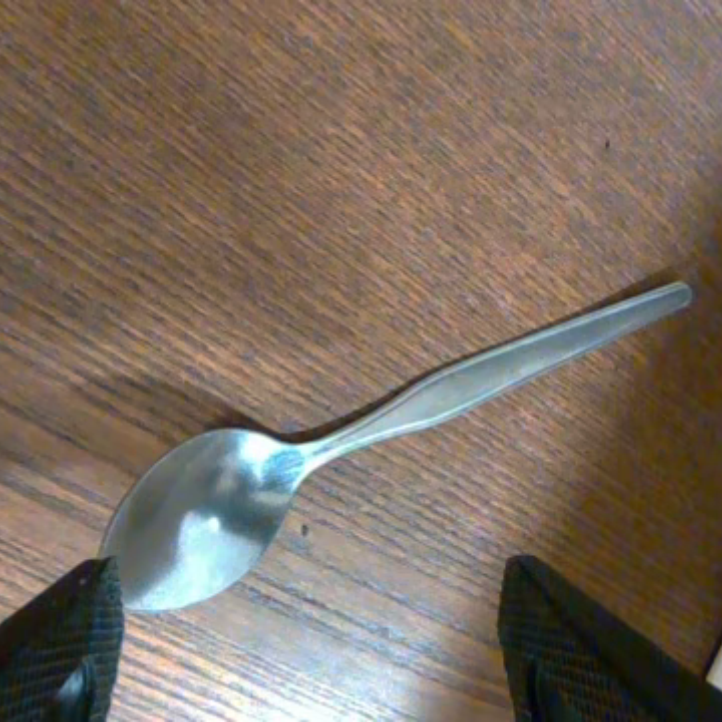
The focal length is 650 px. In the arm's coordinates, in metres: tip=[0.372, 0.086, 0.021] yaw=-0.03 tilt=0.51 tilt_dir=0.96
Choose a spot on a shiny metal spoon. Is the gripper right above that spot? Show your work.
Shiny metal spoon: at (199, 518)
Where the gripper would land: (260, 529)
Offset right in the image: about -0.011 m
Offset up in the image: about 0.004 m
Image right, in the arm's axes = (cos(yaw), sin(yaw)) = (cos(-0.03), sin(-0.03)) = (1.000, -0.030)
Image up, in the arm's axes = (-sin(yaw), cos(yaw)) = (0.030, 1.000)
Move = offset right * image right + offset up * image up = -0.011 * (1.000, -0.030) + 0.004 * (0.030, 1.000) = (-0.011, 0.004) m
Target = tip + move = (0.372, 0.086) + (-0.011, 0.004) = (0.361, 0.090) m
Distance to move = sqrt((-0.011)^2 + 0.004^2) = 0.012 m
Lined up (within 0.02 m)? 0.012 < 0.02, so yes
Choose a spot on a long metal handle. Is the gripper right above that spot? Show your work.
Long metal handle: at (466, 384)
Where the gripper would land: (260, 529)
Offset right in the image: about 0.044 m
Offset up in the image: about 0.028 m
Image right, in the arm's axes = (cos(yaw), sin(yaw)) = (cos(-0.03), sin(-0.03)) = (1.000, -0.030)
Image up, in the arm's axes = (-sin(yaw), cos(yaw)) = (0.030, 1.000)
Move = offset right * image right + offset up * image up = 0.044 * (1.000, -0.030) + 0.028 * (0.030, 1.000) = (0.045, 0.027) m
Target = tip + move = (0.372, 0.086) + (0.045, 0.027) = (0.417, 0.113) m
Distance to move = sqrt(0.045^2 + 0.027^2) = 0.052 m
Lined up (within 0.02 m)? 0.052 >= 0.02, so no
